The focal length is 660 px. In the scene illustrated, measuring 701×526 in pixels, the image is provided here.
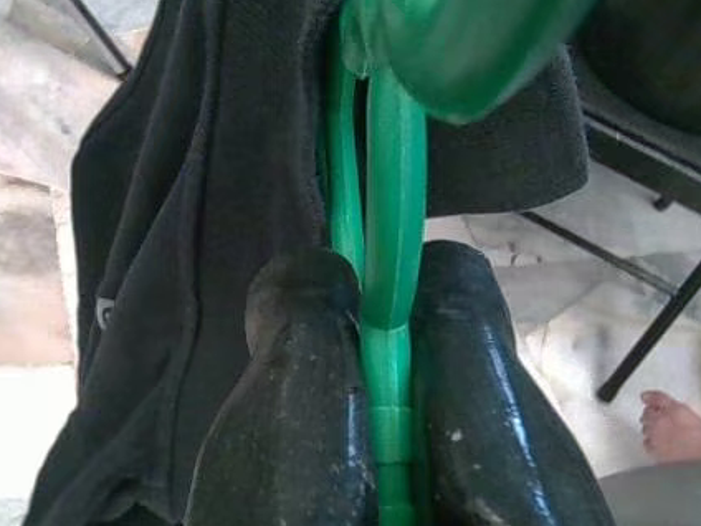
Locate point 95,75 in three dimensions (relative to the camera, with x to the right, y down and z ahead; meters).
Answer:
(-0.429, -0.315, 1.081)

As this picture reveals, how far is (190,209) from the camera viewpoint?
0.16 meters

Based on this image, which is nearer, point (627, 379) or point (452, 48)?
point (452, 48)

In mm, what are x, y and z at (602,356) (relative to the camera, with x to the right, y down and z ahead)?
(379, 141, 1021)

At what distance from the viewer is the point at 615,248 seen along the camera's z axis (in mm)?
1150

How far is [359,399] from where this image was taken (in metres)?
0.07

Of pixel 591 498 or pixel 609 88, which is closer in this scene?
pixel 591 498

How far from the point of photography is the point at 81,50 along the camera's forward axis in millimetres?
1104

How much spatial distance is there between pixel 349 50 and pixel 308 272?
0.108ft

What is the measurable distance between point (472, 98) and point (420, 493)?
1.82 inches

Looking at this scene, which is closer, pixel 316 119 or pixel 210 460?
pixel 210 460

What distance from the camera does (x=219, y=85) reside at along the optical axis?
14.6cm

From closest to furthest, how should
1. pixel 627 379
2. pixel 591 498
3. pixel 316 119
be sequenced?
pixel 591 498
pixel 316 119
pixel 627 379

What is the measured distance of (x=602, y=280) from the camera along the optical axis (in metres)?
1.10

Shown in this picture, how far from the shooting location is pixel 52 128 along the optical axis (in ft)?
3.30

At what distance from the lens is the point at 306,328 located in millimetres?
72

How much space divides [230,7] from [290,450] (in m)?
0.11

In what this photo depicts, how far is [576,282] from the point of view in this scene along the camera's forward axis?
1.08m

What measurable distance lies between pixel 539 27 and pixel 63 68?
1.16 metres

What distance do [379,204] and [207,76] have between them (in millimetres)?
86

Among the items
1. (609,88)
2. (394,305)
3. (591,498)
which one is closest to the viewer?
(591,498)

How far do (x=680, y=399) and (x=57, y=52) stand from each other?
114.1 centimetres

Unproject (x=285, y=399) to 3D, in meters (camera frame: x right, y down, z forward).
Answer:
(-0.006, 0.013, 0.063)
